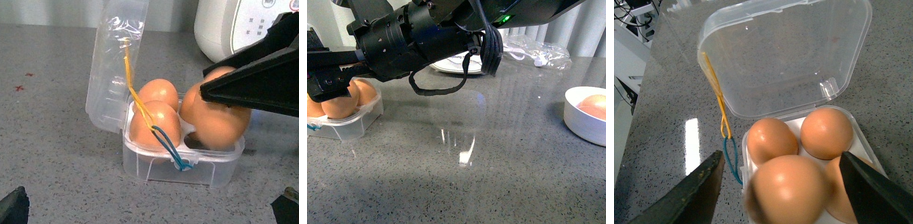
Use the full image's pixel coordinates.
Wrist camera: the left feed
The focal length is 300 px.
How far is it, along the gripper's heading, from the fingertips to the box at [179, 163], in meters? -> 0.106
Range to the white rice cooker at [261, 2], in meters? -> 0.393
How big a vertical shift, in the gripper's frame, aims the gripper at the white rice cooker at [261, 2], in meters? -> up 0.023
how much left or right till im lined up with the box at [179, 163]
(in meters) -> right 0.032
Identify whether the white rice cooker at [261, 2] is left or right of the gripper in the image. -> right
